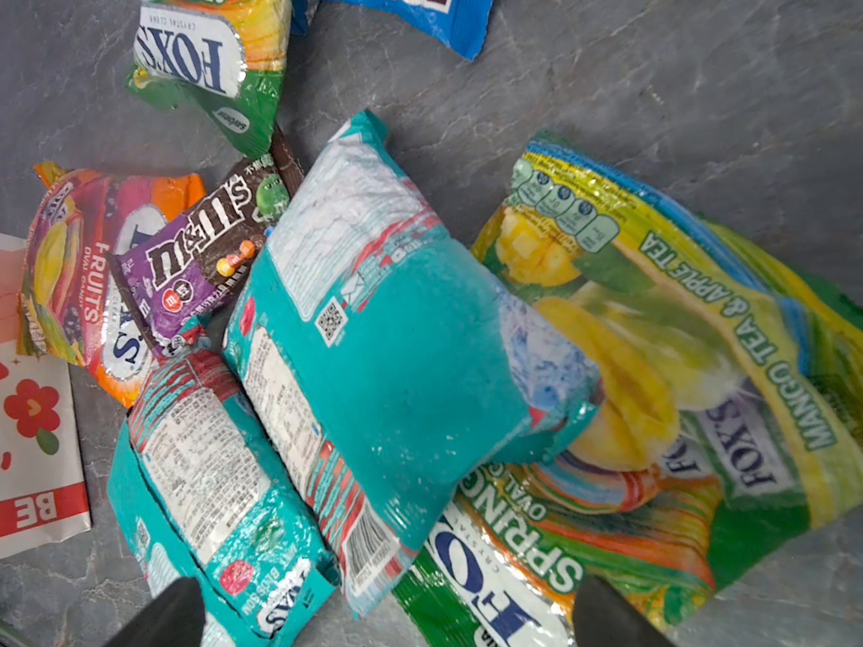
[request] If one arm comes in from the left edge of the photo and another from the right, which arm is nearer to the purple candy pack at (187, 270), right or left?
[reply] Left
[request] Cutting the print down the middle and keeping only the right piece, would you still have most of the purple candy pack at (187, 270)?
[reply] No
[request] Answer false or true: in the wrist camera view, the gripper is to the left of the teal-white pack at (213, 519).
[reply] False
